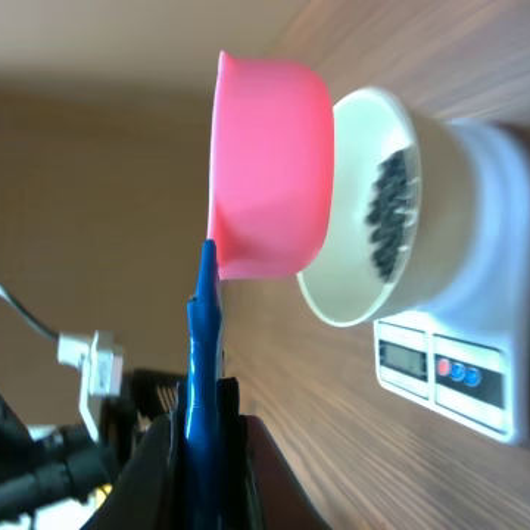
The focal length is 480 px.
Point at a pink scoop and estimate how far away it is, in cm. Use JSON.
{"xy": [273, 117], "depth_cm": 13.5}
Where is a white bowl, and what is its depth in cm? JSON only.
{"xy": [387, 299], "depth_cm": 29.1}
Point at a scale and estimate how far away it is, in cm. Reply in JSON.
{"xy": [454, 346], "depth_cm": 34.2}
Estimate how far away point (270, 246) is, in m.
0.137
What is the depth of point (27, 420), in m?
1.045
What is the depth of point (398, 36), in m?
0.463
